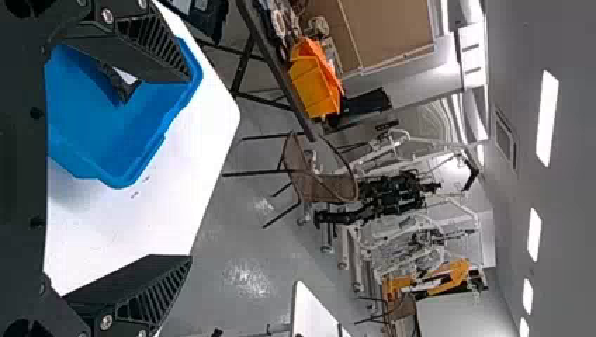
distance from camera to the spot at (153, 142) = 427 millimeters
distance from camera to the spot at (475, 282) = 5275 millimeters
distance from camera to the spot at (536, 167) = 3796 millimeters
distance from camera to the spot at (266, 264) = 2265 millimeters
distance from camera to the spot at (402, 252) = 4931 millimeters
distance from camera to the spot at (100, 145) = 420 millimeters
